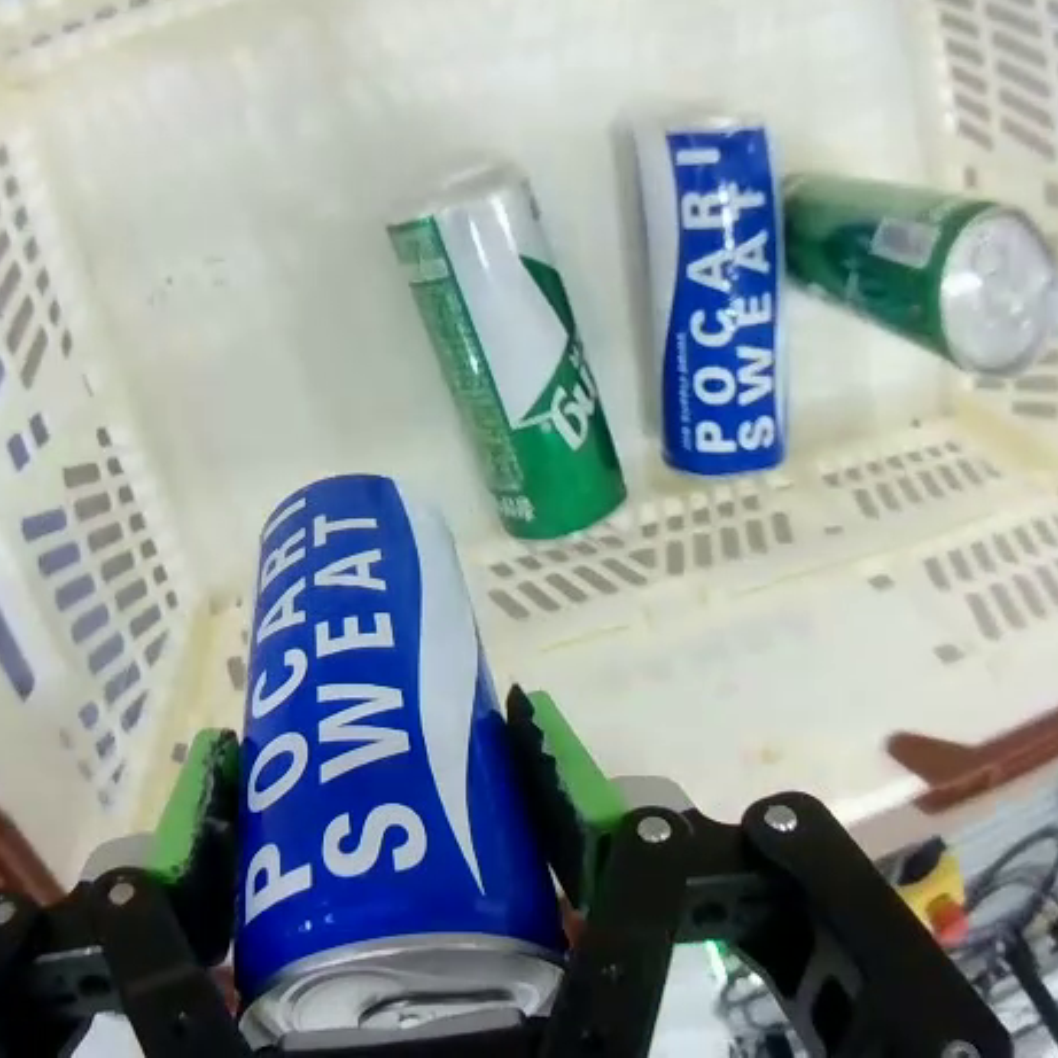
Hey, how wide's the green can at (512, 347)?
Options: 3cm | 5cm
Answer: 5cm
Can you estimate how long the green can at (512, 347) is?
Options: 8cm | 13cm
Answer: 13cm
Give the 3D distance separating the blue can at (712, 299) and the green can at (512, 347).
Options: 4cm | 21cm | 7cm | 13cm
Answer: 7cm
